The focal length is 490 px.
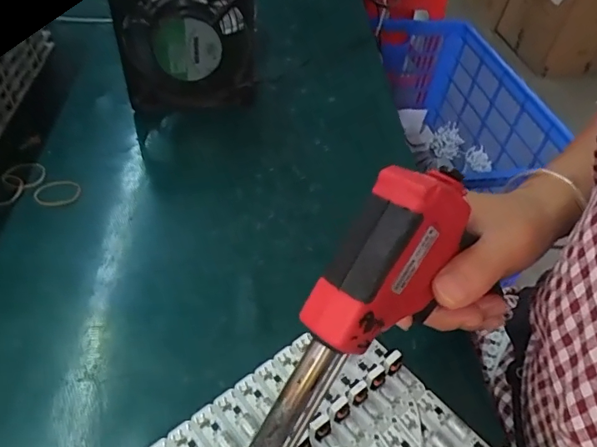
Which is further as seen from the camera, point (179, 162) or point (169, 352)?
point (179, 162)

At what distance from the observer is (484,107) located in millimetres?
1283

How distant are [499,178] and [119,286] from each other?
2.577 feet

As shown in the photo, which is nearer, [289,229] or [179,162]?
[289,229]

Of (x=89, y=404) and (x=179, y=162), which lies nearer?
(x=89, y=404)

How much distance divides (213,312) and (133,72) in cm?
27.6

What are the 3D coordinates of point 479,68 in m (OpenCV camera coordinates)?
(0.484, -0.413, 1.302)

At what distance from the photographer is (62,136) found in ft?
1.44

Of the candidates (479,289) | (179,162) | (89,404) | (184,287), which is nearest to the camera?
(479,289)

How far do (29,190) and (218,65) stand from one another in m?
0.20

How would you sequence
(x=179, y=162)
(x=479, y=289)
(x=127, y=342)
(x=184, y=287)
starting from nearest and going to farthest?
1. (x=479, y=289)
2. (x=127, y=342)
3. (x=184, y=287)
4. (x=179, y=162)

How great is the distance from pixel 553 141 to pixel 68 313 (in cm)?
103.3

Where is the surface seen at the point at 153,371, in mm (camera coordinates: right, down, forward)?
(-87, 89, 295)

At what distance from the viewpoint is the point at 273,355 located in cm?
30.7

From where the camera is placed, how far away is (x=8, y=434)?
264mm

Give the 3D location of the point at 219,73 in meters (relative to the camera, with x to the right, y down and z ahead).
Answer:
(-0.074, -0.140, 0.458)

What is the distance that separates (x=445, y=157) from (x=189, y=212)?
3.583ft

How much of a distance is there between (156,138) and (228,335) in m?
0.25

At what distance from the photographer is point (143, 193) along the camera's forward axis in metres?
0.40

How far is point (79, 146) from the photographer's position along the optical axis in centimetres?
43.1

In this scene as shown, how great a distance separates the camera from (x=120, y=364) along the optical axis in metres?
0.30

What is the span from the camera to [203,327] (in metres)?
0.32

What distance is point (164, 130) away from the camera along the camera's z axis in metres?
0.48
